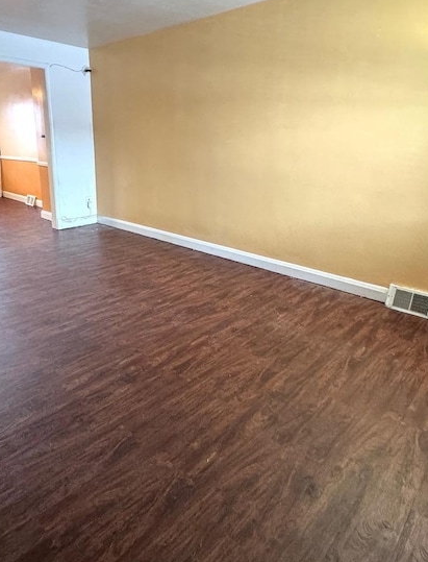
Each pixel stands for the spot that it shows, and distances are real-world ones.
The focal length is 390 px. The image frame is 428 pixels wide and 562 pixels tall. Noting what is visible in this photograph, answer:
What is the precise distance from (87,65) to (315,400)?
5.43 meters

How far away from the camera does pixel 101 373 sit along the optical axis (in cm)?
223

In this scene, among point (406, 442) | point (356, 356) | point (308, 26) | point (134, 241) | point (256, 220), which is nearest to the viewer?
point (406, 442)

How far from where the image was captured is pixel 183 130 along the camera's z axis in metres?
4.48

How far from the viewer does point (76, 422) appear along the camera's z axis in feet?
6.02

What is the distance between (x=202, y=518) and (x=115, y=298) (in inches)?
83.9

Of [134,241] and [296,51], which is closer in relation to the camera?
[296,51]

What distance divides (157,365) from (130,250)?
2539 millimetres

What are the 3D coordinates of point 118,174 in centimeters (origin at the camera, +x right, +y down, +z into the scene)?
(-139, -152, 544)

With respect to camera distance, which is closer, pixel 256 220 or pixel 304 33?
pixel 304 33

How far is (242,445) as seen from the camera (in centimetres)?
179

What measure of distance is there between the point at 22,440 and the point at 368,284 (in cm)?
293

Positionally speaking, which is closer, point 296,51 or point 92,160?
point 296,51

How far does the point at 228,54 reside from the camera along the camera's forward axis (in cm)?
390

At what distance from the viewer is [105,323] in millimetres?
2822

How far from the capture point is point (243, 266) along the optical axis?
4.25 meters

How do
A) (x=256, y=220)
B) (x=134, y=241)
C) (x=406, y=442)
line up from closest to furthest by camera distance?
(x=406, y=442)
(x=256, y=220)
(x=134, y=241)

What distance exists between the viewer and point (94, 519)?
54.3 inches

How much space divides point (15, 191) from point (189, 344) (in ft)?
23.0

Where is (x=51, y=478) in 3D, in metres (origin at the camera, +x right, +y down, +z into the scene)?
(-0.66, 0.80, 1.53)

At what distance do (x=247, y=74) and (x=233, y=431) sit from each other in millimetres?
3347

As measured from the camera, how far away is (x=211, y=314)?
121 inches

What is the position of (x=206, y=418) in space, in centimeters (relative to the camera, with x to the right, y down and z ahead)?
(-5, 68, 194)
